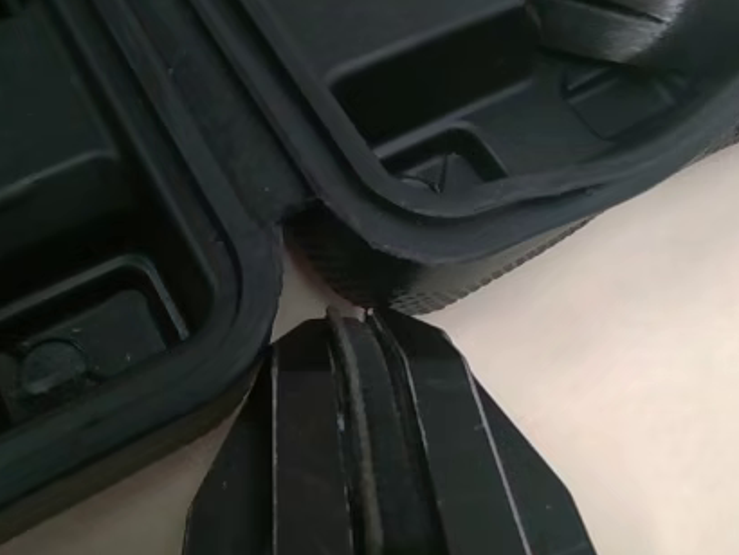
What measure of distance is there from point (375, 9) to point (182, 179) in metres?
0.041

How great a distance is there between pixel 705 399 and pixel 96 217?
10.1 cm

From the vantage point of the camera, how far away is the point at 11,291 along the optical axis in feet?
0.315

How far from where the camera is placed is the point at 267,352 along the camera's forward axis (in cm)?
7.6

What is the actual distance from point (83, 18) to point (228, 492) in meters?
0.070

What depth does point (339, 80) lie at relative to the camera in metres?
0.099

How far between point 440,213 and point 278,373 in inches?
1.13

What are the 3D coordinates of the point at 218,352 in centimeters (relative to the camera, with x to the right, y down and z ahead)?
(-1.6, 0.8, 7.5)

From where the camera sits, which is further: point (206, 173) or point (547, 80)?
point (547, 80)

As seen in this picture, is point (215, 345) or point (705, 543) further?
point (705, 543)

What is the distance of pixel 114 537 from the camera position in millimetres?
96

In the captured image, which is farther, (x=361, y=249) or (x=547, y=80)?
(x=547, y=80)

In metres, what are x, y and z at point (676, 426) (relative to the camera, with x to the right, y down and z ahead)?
(0.049, 0.024, 0.119)

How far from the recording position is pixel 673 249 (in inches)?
5.22

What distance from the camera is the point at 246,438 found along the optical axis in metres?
0.067

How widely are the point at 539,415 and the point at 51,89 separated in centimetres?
8.8

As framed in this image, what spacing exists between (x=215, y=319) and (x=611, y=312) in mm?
76

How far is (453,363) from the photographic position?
0.077 meters

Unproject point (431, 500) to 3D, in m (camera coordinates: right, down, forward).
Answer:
(0.005, 0.019, 0.062)

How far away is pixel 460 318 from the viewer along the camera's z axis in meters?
0.119

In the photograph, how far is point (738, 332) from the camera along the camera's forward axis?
0.422 ft
